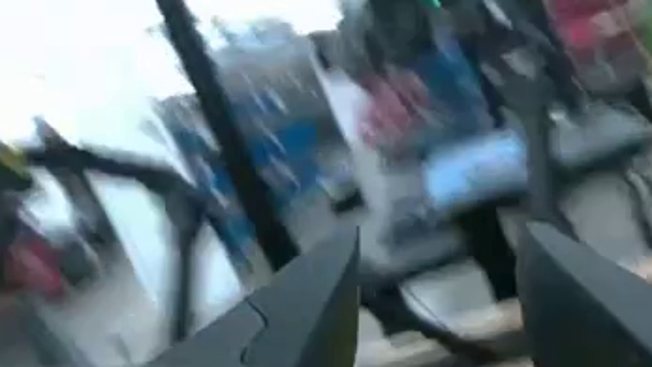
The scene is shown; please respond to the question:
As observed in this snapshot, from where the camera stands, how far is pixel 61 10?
11.595 ft

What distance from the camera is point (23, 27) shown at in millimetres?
3528

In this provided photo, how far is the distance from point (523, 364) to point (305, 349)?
0.861 meters

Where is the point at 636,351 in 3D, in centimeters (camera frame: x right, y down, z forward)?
(3.3, 1.8, 6.2)

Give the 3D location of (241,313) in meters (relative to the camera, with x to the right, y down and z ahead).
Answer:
(-0.010, 0.015, 0.073)

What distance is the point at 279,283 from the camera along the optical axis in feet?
0.267

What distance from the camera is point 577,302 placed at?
0.250ft

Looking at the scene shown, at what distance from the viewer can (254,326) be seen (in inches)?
2.76

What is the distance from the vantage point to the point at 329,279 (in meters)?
0.082

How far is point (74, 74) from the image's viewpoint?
11.760 ft

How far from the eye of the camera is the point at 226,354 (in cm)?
6.4

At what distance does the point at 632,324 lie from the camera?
6.6cm

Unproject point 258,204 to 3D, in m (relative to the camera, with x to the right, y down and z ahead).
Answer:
(-0.087, 0.026, 0.821)
